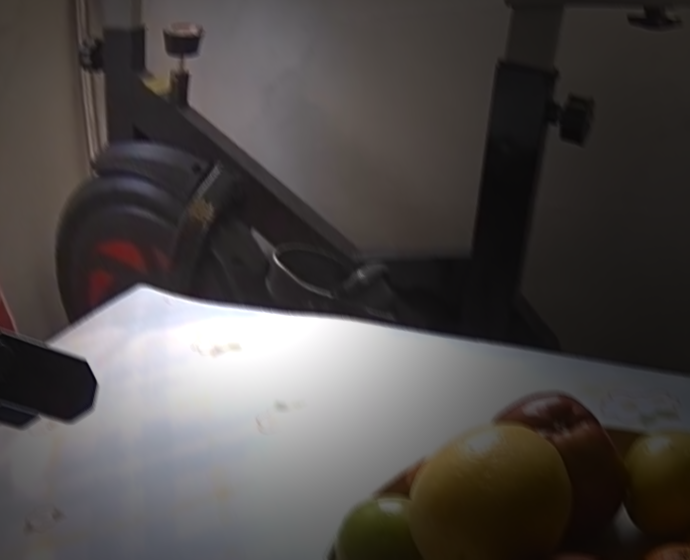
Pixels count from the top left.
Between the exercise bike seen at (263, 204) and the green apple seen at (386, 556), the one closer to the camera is the green apple.
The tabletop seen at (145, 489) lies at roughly 39.7 centimetres from the camera.
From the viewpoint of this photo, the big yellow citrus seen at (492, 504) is 22.7 centimetres away.
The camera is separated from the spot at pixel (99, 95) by 137.0 centimetres.
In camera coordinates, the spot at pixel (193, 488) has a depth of 38.8 centimetres.
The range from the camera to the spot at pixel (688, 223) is 97.1 centimetres.
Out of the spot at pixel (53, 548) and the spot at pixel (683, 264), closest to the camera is the spot at pixel (53, 548).
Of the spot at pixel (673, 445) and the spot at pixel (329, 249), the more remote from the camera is the spot at pixel (329, 249).
